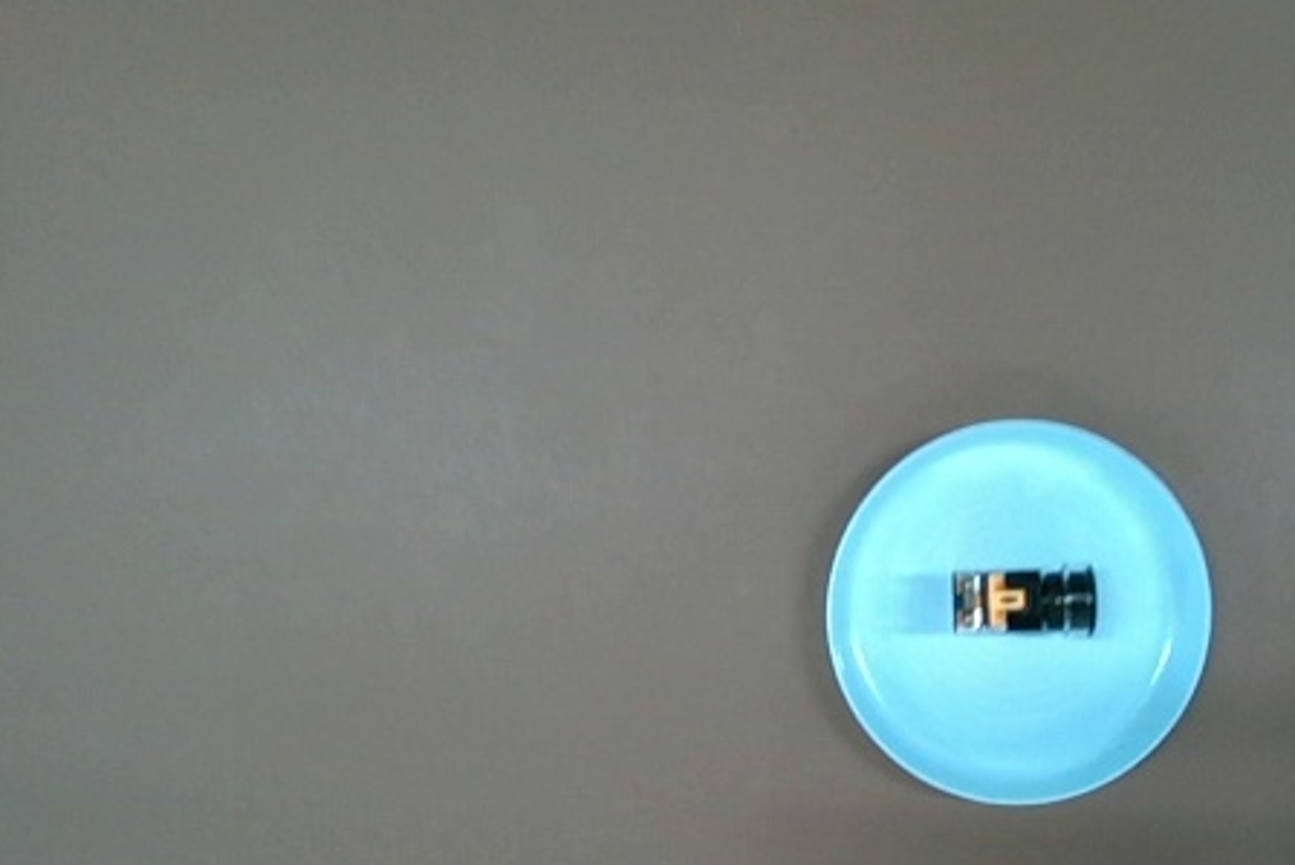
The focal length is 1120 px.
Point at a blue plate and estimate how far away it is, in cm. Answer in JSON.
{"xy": [998, 718], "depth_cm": 55.9}
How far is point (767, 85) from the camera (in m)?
0.554
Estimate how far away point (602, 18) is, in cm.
55.3
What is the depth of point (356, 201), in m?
0.557
